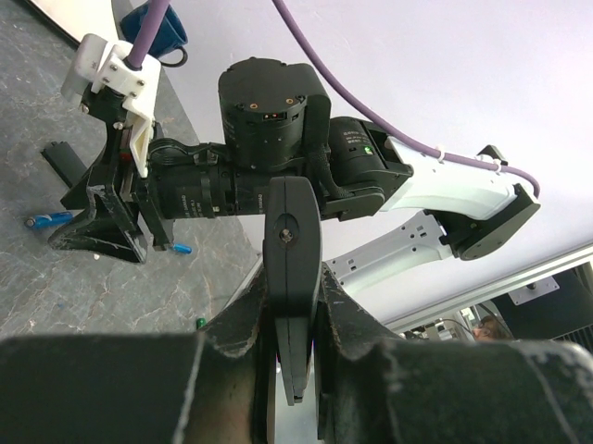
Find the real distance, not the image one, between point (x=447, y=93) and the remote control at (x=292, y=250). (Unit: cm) 81.0 cm.
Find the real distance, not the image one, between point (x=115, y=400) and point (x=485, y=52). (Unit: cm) 90.6 cm.
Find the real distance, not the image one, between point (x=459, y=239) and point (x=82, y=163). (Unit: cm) 44.7 cm.
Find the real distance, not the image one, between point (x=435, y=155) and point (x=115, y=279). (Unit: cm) 34.2 cm.
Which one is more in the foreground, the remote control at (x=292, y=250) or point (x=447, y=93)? The remote control at (x=292, y=250).
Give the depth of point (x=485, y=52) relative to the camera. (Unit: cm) 75.4 cm.
